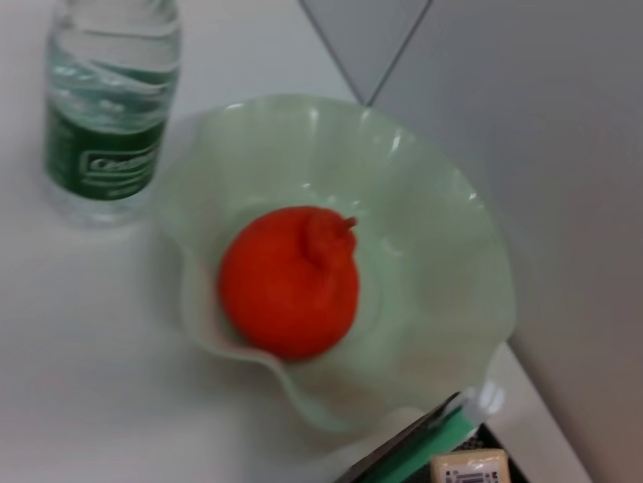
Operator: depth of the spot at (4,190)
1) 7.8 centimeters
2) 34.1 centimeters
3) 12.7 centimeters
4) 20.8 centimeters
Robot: 2
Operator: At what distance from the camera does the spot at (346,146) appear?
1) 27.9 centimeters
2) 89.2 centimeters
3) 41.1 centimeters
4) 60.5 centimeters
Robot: 3
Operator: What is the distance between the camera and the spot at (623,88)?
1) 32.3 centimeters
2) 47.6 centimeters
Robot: 1
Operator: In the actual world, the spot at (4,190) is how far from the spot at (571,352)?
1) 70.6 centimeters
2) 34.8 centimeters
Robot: 2
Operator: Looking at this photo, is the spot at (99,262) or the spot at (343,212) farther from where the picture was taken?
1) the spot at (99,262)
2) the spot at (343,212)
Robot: 2
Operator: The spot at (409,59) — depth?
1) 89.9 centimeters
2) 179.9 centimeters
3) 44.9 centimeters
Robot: 3
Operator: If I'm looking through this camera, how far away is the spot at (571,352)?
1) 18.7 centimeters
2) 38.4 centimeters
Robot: 2
